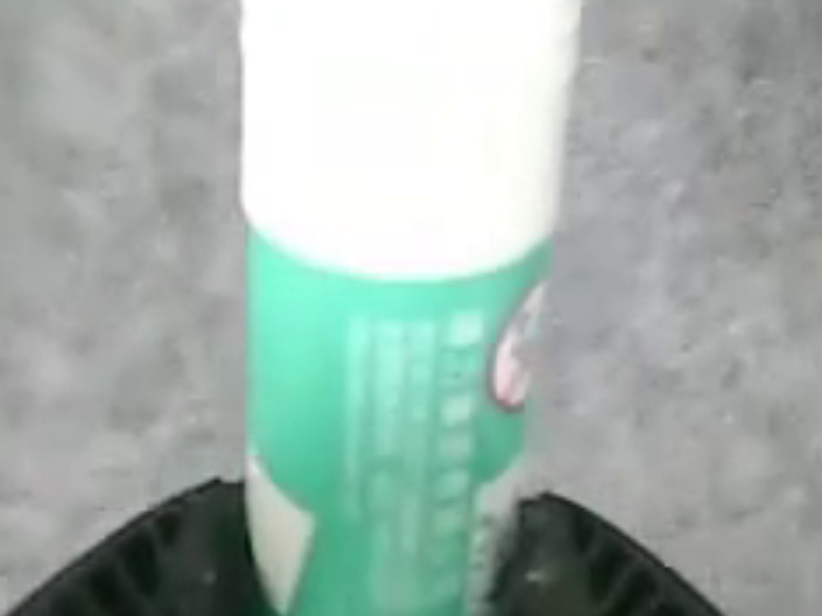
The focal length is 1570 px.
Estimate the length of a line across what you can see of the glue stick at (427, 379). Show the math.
True size ≈ 2.0 cm
Endpoints: (251, 366), (526, 387)
Size in the image = √((526 - 251)² + (387 - 366)²) = 276 px
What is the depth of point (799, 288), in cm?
23.3
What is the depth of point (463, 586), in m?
0.12
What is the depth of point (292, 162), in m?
0.10
